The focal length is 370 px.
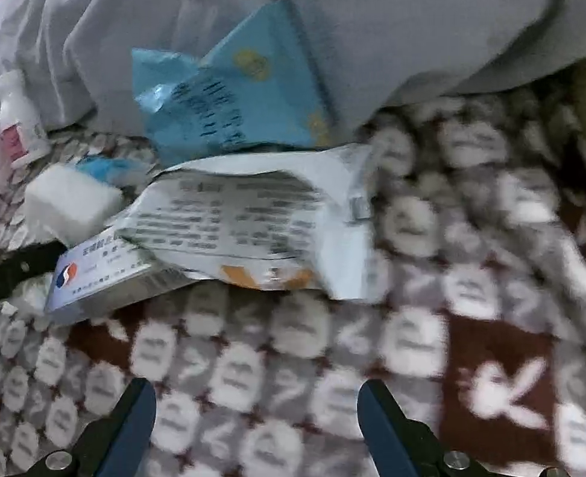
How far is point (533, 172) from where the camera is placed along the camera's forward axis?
160 millimetres

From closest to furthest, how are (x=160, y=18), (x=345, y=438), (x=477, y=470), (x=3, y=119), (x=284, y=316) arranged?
(x=477, y=470), (x=345, y=438), (x=284, y=316), (x=160, y=18), (x=3, y=119)

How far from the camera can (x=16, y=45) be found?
254 millimetres

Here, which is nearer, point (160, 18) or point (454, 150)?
point (454, 150)

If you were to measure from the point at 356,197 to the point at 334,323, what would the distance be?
52mm

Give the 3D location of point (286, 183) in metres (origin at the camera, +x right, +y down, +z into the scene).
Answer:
(-0.002, -0.022, 0.149)

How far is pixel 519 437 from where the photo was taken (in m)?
0.102

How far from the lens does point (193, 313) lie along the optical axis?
174 mm

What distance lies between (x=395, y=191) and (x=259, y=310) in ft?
0.279

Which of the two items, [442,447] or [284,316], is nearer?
[442,447]

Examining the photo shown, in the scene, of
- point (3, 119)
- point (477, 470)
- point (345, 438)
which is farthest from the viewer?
point (3, 119)

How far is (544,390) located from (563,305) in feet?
0.118

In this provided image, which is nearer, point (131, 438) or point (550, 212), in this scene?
point (131, 438)

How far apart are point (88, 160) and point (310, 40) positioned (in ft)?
0.596

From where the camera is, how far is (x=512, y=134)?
0.174 meters

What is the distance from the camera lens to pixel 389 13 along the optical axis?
13.2 cm

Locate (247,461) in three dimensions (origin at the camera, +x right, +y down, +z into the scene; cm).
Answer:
(-1.6, 8.4, 12.2)

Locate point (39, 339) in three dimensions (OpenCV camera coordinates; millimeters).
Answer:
(-159, 59, 188)

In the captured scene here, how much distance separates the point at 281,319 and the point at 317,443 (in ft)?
0.184

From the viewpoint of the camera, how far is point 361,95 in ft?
0.520

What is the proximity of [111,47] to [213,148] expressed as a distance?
101 millimetres

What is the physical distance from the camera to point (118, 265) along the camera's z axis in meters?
0.175

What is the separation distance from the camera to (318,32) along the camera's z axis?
14.5 centimetres
